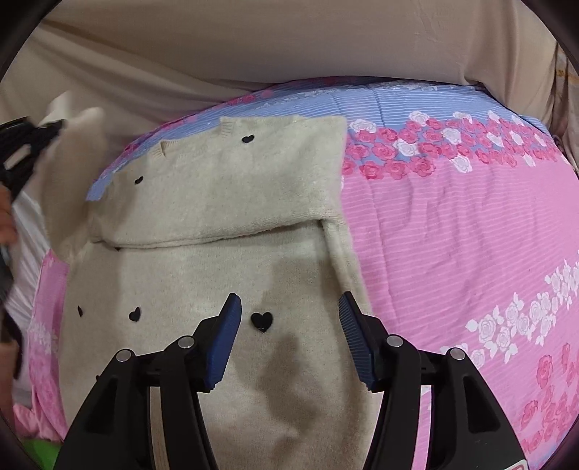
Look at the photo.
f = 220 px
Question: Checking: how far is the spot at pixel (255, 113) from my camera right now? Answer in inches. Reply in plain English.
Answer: The z-distance from the camera to the spot at pixel (255, 113) is 14.3 inches.

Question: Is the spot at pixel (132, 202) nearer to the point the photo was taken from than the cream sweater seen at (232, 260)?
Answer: no

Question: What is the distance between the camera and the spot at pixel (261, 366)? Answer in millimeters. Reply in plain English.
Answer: Looking through the camera, the spot at pixel (261, 366) is about 163 millimeters away.

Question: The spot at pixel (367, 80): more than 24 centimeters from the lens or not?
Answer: yes

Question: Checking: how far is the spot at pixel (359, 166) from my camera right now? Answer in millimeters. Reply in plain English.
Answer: The spot at pixel (359, 166) appears at a camera distance of 254 millimeters.

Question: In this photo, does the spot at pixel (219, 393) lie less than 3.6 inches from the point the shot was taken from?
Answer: no

